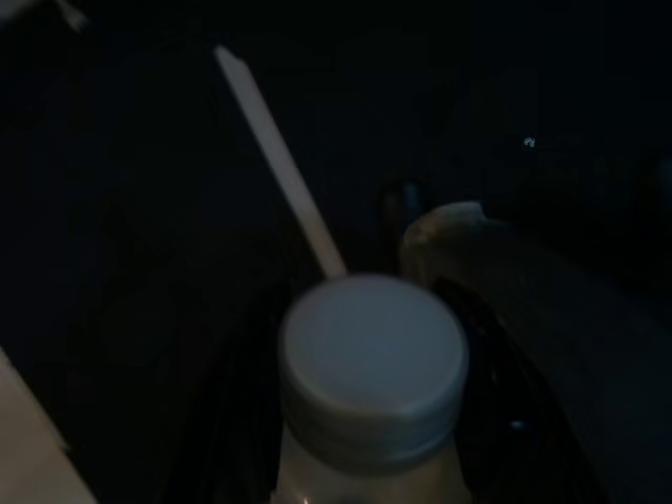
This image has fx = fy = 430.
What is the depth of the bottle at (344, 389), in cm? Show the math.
Real size ≈ 3.0 cm
Edge pixels: (281, 389), (462, 389)
Apparent size = 462 − 281 = 181 px
Distance = focal length × real size / apparent size = 430 × 3.0 / 181 = 7.1 cm
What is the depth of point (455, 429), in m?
0.07
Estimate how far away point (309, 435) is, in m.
0.07
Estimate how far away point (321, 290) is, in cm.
8.3
